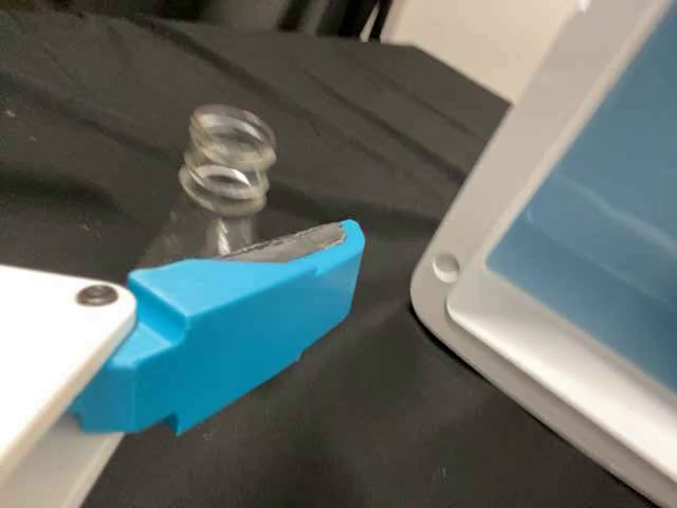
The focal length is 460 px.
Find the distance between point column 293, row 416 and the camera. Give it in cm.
23.9
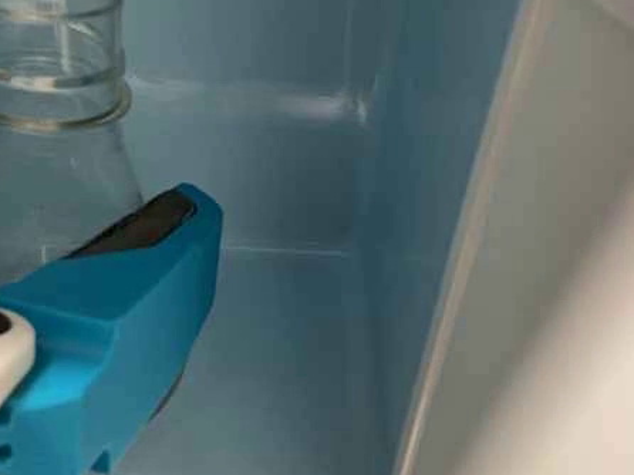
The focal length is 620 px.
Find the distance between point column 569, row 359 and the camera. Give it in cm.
9.2
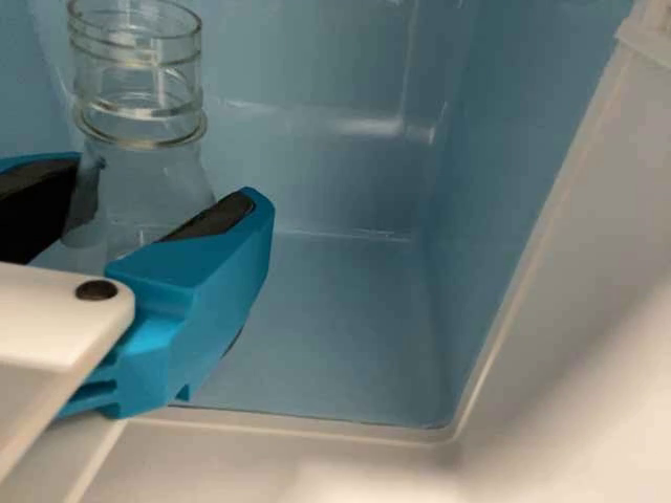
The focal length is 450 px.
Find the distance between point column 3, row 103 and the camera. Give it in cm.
22.9
